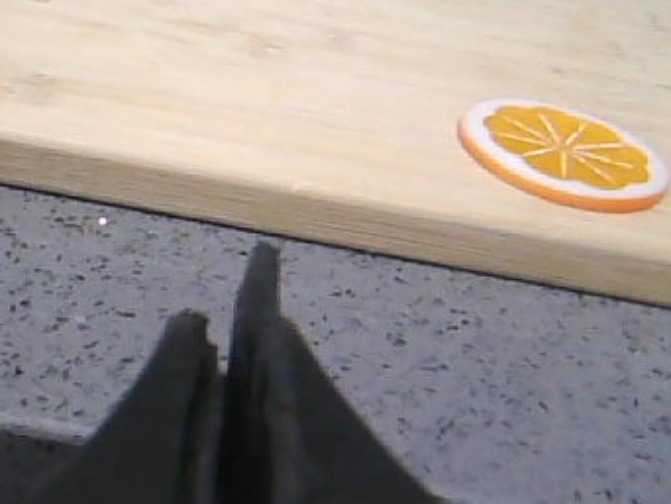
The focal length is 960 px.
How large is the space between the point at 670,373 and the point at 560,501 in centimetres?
5.8

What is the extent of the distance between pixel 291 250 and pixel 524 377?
64 mm

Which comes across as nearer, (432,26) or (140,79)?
(140,79)

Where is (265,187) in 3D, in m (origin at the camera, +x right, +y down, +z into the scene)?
(-0.018, -0.016, 0.244)

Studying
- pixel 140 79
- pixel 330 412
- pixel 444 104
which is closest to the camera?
pixel 330 412

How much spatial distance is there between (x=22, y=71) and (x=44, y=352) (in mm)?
101

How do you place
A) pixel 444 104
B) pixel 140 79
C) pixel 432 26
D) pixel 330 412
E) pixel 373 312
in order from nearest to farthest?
pixel 330 412 < pixel 373 312 < pixel 140 79 < pixel 444 104 < pixel 432 26

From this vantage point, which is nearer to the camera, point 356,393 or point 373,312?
point 356,393

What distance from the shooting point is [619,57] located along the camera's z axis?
1.185 feet

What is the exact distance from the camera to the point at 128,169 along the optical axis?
0.792 ft

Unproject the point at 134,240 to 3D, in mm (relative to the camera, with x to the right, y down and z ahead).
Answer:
(-50, -3, 238)

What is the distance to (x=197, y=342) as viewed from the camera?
113 mm

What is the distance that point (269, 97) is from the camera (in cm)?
28.2

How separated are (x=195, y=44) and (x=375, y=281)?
0.354 feet

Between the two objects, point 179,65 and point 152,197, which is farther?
point 179,65

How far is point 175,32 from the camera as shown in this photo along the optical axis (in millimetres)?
307

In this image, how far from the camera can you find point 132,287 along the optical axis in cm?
22.3

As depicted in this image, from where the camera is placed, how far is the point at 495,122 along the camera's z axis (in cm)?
28.7

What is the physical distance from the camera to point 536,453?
0.679ft

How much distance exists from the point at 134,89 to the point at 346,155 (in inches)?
2.52

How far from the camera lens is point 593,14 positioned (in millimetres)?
397

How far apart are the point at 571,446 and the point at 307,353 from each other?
0.12 m

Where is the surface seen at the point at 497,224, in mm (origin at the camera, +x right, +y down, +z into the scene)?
(41, -7, 250)
